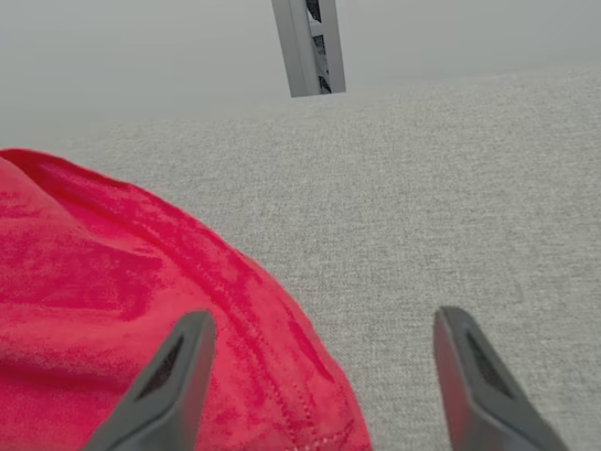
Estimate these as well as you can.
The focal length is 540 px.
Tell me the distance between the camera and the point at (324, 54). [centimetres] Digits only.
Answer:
64.6
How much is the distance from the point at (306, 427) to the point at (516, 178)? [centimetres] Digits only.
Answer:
14.8
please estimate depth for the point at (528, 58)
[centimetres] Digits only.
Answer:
60.7
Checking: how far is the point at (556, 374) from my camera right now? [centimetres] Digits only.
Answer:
14.7
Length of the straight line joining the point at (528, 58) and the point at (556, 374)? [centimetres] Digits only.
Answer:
54.2
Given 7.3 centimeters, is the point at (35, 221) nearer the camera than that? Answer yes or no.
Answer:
no
